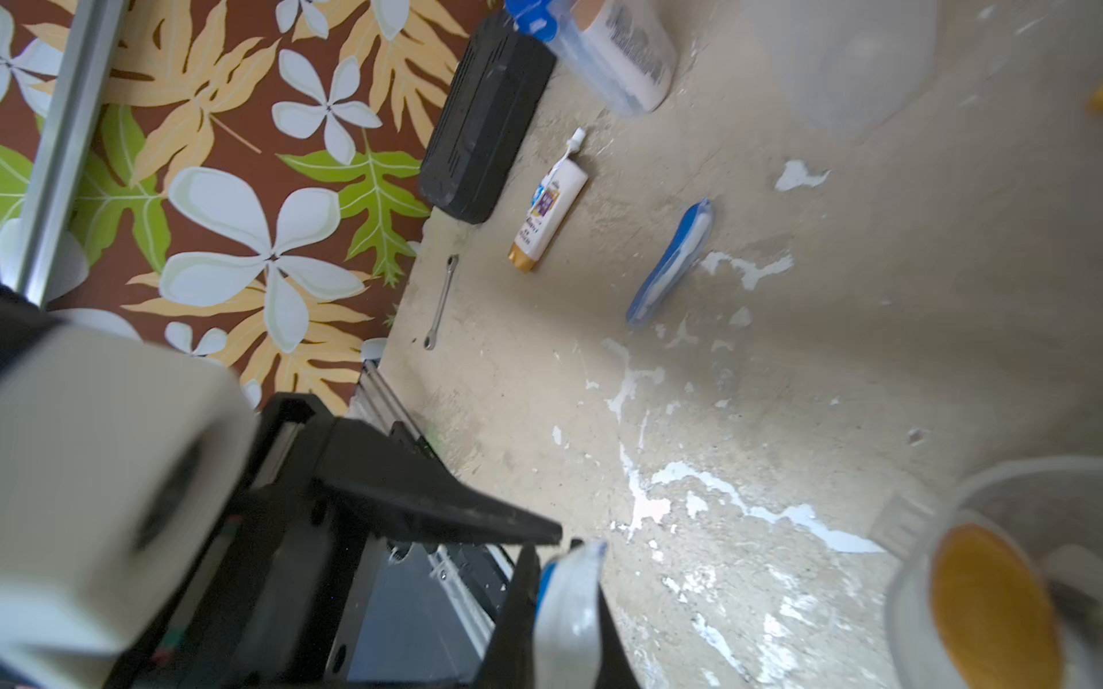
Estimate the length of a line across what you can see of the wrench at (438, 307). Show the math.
Real size ≈ 14.0 cm
Endpoints: (428, 349), (453, 254)
Size in pixels = √((453 - 428)² + (349 - 254)²) = 98 px
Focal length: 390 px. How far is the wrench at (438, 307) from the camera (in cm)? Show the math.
Distance = focal length · real size / size in pixels = 390 · 14.0 / 98 = 55.7 cm
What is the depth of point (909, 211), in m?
0.223
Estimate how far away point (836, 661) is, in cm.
20.8
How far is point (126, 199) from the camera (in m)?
0.490
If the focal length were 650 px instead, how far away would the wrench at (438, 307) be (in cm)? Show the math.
Distance = focal length · real size / size in pixels = 650 · 14.0 / 98 = 92.9 cm
